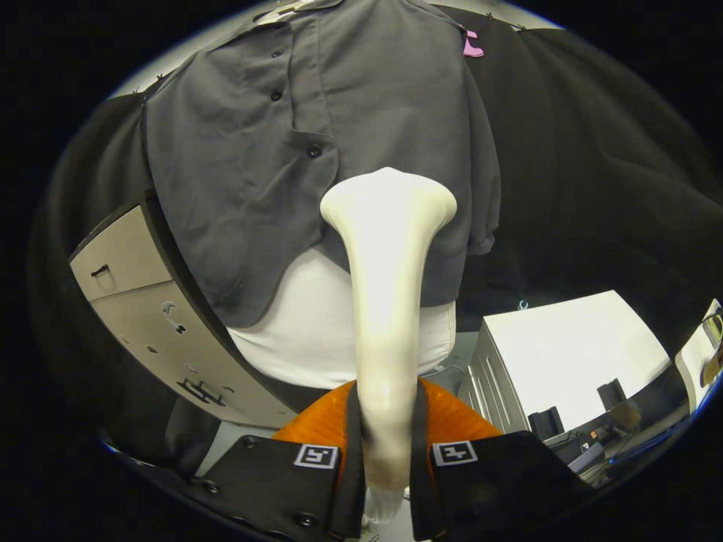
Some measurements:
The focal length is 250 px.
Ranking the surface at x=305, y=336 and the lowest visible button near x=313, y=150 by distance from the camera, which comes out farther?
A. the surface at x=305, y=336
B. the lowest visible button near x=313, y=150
A
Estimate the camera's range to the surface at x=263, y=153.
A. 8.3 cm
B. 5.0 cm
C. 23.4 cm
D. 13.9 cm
C
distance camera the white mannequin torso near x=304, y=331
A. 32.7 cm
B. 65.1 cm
A
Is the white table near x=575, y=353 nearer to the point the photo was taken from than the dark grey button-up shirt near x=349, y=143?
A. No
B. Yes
A
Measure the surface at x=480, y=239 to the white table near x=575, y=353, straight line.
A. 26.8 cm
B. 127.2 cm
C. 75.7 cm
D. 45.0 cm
D
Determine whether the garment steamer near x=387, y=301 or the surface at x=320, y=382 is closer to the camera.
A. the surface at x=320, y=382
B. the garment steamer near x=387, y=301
B
